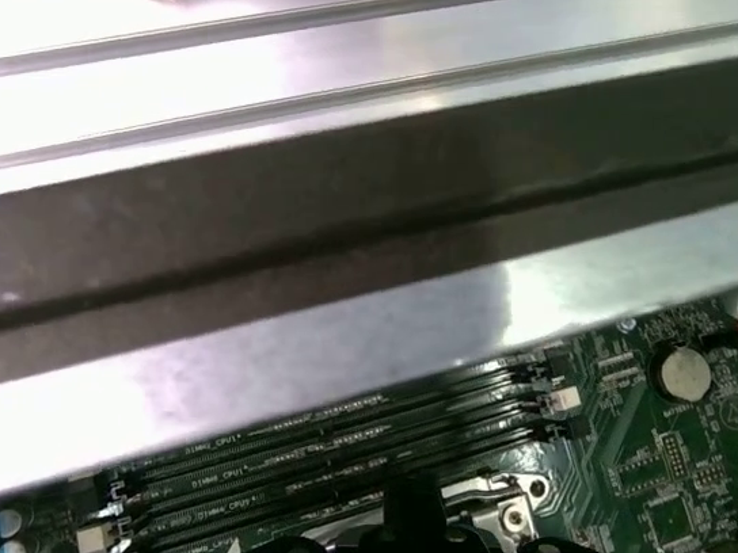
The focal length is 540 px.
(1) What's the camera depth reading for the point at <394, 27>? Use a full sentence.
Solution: From the viewpoint of this photo, the point at <394, 27> is 23 centimetres away.
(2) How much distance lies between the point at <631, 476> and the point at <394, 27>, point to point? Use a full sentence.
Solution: The point at <631, 476> and the point at <394, 27> are 20 centimetres apart.
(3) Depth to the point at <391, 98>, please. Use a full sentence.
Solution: Seen from the camera, the point at <391, 98> lies at a depth of 22 centimetres.
